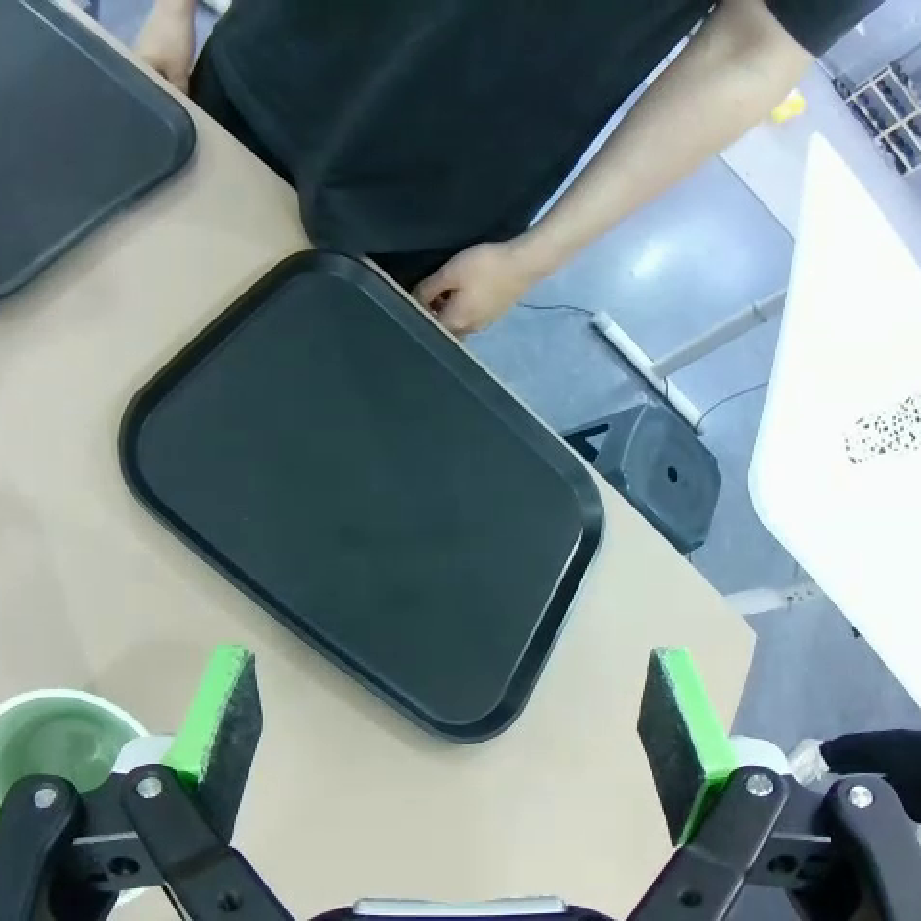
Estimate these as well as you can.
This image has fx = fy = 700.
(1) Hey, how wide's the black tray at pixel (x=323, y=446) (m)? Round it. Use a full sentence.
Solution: Side to side, the width of the black tray at pixel (x=323, y=446) is about 0.34 m.
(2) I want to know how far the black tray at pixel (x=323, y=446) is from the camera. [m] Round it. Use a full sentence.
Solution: In this image, the depth of the black tray at pixel (x=323, y=446) is roughly 0.48 m.
